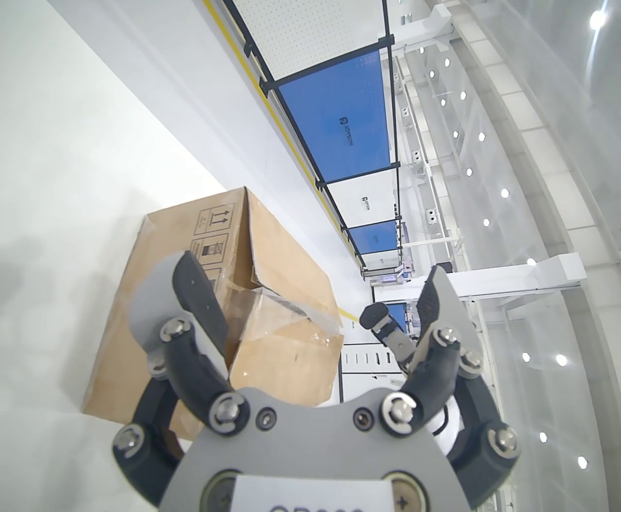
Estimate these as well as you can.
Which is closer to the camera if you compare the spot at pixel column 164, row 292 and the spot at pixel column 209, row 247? spot at pixel column 164, row 292
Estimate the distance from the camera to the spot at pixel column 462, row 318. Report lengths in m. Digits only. 0.089
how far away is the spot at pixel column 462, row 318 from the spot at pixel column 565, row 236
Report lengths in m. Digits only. 5.778
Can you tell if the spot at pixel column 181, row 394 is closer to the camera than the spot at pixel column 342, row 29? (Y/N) Y.
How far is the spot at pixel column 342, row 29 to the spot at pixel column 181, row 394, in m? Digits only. 2.265
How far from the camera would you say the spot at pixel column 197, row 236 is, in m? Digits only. 0.247
